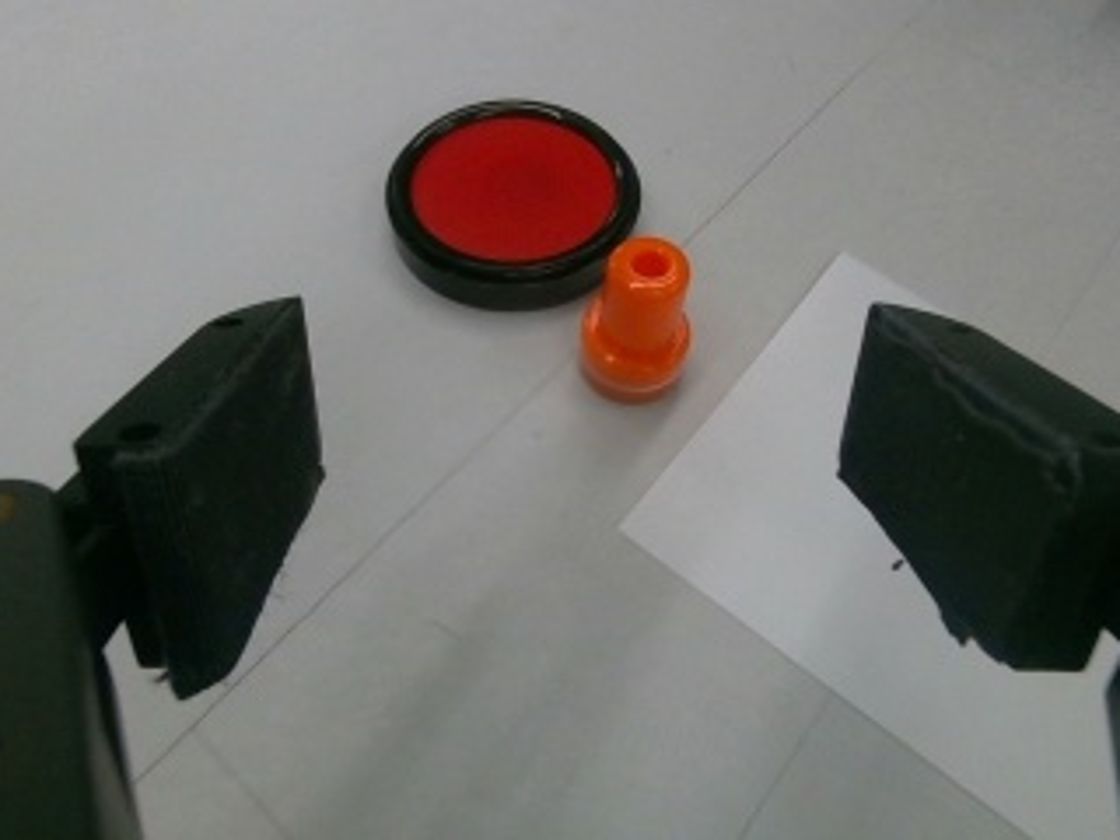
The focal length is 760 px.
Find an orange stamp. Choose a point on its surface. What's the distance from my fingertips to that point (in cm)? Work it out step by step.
Where the fingertips would meet: pixel (565, 387), depth: about 10.8 cm
Orange stamp: pixel (638, 320), depth: about 16.4 cm
Forward = object depth - fingertip depth = 16.4 - 10.8 = 5.6 cm
Right of the fingertips: about 1.8 cm
Down from the fingertips: about -1.7 cm
Straight-line distance = sqrt(forward^2 + right^2 + down^2) = sqrt(5.6^2 + 1.8^2 + (-1.7)^2) = 6.1 cm
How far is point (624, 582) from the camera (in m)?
0.162
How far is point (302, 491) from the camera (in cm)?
10.4
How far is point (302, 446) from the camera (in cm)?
10.4
